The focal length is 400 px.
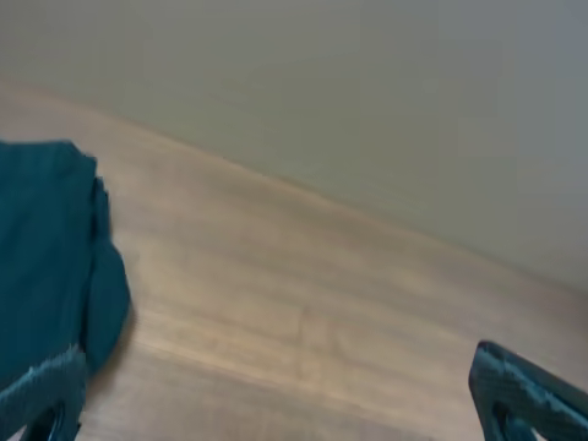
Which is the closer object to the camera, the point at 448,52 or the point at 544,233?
the point at 448,52

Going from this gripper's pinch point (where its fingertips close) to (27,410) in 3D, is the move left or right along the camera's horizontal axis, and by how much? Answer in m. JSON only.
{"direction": "left", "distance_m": 0.046}

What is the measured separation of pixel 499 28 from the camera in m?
0.503

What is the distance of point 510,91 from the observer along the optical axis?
544 mm

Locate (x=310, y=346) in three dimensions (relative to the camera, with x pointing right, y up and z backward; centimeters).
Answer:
(1.5, -11.2, -35.5)

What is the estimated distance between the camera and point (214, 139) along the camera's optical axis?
592mm

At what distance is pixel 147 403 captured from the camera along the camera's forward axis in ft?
0.829

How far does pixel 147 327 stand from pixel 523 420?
278 mm

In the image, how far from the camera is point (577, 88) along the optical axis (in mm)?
540

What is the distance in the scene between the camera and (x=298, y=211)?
560mm

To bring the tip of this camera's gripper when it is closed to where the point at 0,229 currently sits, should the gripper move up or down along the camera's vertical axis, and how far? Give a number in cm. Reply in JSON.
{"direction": "up", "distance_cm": 2.7}

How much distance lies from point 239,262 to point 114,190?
0.529ft

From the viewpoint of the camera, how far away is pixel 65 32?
20.40 inches

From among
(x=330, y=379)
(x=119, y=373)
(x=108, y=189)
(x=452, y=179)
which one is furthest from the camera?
(x=452, y=179)

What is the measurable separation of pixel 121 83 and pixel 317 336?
17.36 inches

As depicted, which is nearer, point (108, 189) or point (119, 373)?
point (119, 373)

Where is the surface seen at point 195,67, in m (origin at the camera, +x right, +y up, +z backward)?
(-0.135, 0.208, -0.539)

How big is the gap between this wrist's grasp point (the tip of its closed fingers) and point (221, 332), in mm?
245

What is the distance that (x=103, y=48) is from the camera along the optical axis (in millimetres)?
527

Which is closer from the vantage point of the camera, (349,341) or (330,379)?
(330,379)

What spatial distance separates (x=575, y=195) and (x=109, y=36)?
721 millimetres

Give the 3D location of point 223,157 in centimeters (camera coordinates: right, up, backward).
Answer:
(-10.8, 9.7, -60.8)

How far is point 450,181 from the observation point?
0.619 m

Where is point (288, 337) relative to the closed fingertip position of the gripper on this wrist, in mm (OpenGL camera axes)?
(-1, -70, -257)

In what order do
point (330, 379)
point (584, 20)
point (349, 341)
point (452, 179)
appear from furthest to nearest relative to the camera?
point (452, 179)
point (584, 20)
point (349, 341)
point (330, 379)

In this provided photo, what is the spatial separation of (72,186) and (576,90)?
625 mm

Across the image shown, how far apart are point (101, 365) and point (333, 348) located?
0.197m
